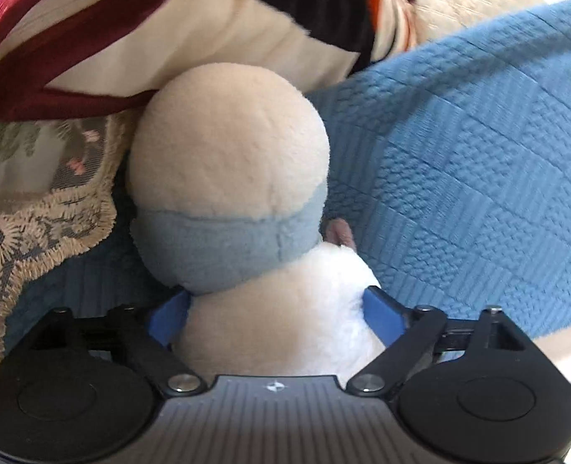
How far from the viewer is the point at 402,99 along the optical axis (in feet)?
0.83

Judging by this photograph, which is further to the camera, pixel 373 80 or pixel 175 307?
pixel 373 80

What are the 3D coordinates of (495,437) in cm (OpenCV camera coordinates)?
(3.9, 3.9, 3.9)

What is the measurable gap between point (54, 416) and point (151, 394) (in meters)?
0.02

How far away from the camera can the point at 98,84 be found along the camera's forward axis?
0.09 metres

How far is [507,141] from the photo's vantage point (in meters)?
0.23

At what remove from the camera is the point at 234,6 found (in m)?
0.12

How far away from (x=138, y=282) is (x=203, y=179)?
114 mm

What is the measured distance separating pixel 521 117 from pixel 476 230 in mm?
124

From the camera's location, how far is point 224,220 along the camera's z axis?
0.12 m

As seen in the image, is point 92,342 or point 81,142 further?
point 81,142

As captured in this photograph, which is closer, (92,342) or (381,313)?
(92,342)

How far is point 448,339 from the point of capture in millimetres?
88

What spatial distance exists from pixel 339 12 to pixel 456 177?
18.6cm

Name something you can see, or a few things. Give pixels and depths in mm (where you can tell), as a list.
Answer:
- lace-edged cloth [26,221]
- blue textured cushion [486,163]: 250 mm

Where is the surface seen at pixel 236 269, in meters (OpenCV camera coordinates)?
(-0.020, 0.015, 0.127)

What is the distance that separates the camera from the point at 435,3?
880mm

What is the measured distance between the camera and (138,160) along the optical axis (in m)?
0.12
